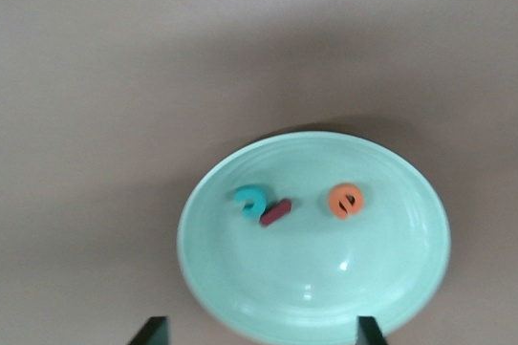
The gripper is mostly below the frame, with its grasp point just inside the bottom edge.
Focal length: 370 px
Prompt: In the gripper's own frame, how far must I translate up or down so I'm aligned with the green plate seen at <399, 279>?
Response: Down 2.3 centimeters

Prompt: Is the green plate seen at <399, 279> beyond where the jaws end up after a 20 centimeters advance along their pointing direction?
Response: No

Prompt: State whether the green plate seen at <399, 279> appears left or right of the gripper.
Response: Right

